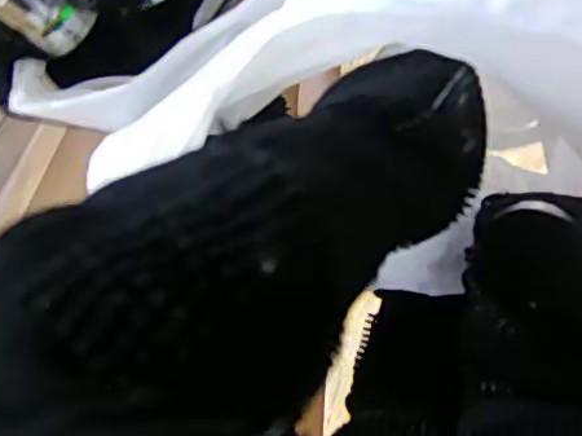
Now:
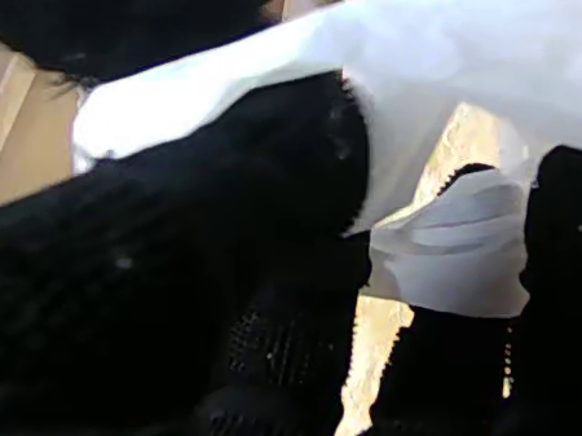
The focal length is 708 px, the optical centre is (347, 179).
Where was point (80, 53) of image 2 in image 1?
moved
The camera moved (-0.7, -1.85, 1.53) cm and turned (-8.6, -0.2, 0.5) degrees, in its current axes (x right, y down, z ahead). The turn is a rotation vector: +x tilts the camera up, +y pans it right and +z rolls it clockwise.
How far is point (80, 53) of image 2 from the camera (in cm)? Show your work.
Same point in image 1: it moved, so can't triangulate
Depth by eye ≈ 9.9 cm
